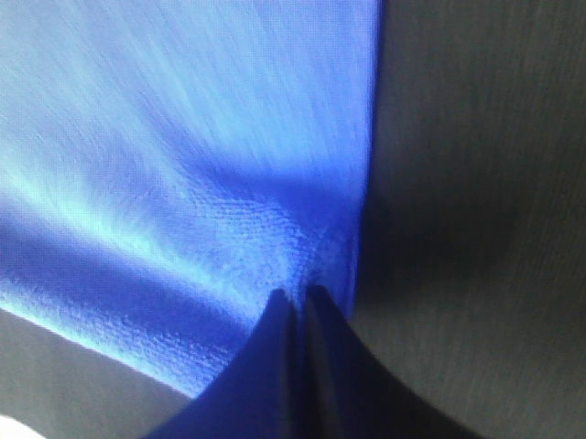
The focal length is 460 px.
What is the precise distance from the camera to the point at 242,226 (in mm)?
147

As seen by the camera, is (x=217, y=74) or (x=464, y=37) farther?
(x=217, y=74)

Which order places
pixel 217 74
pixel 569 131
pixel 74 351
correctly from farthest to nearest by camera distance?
pixel 74 351 → pixel 217 74 → pixel 569 131

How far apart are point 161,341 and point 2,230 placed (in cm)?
8.5

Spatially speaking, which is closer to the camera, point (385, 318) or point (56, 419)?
point (385, 318)

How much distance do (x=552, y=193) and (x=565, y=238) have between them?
0.040 ft

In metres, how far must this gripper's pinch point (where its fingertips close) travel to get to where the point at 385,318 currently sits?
0.038

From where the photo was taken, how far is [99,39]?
5.80 inches

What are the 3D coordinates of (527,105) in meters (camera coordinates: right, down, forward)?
(0.054, -0.023, 0.106)

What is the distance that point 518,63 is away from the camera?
0.103 meters

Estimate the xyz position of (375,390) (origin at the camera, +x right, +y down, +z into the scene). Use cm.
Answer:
(1.3, 2.9, 7.2)

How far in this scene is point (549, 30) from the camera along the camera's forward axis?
3.88 inches

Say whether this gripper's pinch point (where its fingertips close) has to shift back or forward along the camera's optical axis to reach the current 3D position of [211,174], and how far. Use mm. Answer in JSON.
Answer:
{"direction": "forward", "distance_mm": 27}

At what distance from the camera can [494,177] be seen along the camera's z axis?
0.116 metres

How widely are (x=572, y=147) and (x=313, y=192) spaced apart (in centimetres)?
6.5

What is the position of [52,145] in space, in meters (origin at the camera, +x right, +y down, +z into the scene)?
(-0.089, -0.021, 0.170)

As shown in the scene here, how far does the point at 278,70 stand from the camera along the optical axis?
0.126 metres

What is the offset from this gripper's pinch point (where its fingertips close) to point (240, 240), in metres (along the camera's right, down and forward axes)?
(-0.017, -0.019, 0.028)

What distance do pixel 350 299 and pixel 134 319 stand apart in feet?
0.275

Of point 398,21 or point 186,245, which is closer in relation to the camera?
point 398,21

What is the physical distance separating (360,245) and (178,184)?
6.4 cm

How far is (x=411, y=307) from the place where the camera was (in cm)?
14.0

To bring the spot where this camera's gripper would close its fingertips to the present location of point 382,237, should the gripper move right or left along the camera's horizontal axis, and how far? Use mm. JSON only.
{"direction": "right", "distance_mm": 26}

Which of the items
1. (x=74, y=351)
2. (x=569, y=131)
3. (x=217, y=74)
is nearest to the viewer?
(x=569, y=131)

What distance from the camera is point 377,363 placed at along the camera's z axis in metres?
0.080

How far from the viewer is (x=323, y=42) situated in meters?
0.119

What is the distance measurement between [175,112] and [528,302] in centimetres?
11.7
